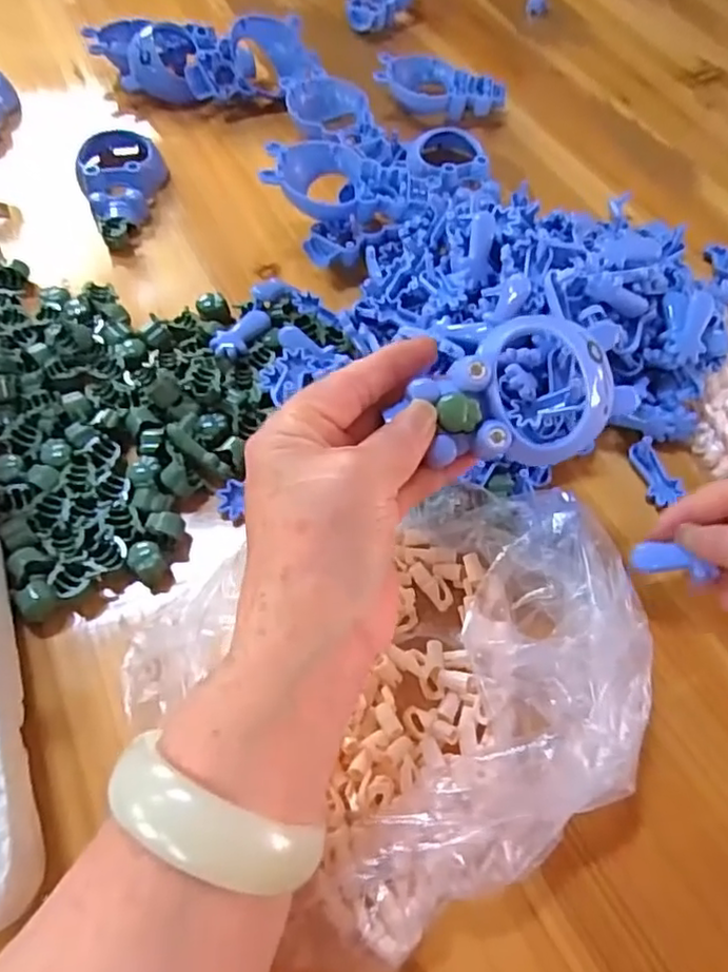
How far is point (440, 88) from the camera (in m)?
0.522
